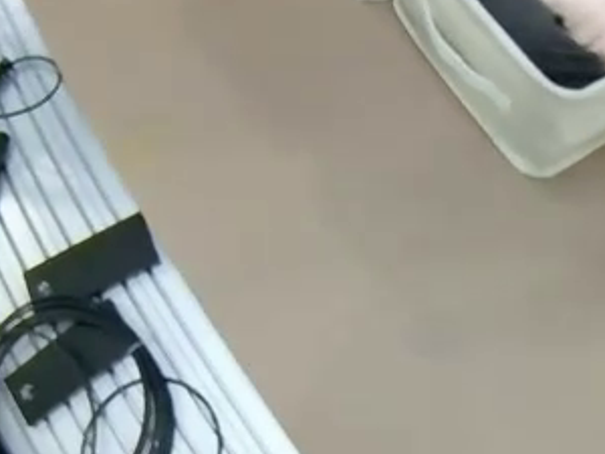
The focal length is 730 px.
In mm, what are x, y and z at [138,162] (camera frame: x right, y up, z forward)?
(-145, 58, 636)

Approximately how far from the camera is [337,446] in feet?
1.775

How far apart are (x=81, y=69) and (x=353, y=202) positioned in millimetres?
298

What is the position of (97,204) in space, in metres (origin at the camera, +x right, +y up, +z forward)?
(-0.227, 0.028, 0.792)

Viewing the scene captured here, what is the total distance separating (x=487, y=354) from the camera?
1.798 feet

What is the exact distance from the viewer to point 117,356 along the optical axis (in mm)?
724

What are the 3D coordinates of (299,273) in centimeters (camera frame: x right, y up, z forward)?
(-0.3, -3.7, 58.7)

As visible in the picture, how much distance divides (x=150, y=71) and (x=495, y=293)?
1.207ft

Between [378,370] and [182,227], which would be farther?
[182,227]

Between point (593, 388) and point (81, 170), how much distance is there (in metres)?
0.586

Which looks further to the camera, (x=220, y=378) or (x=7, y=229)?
(x=7, y=229)

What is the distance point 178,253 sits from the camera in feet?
1.985

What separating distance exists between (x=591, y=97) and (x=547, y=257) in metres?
0.153

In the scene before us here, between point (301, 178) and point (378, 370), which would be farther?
point (301, 178)

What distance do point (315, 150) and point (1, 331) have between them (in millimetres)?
397

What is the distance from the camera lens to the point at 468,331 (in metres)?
0.555

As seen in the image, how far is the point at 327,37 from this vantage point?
2.134 feet

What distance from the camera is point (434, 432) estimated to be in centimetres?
53.5

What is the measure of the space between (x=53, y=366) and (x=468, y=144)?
1.541ft

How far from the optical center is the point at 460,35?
0.532 metres

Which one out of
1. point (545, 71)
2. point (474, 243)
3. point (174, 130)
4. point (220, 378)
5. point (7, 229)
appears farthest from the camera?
point (7, 229)

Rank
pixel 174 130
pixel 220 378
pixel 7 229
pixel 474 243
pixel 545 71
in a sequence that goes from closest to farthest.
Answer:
pixel 545 71
pixel 474 243
pixel 174 130
pixel 220 378
pixel 7 229

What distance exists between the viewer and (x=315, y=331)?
57.1 centimetres
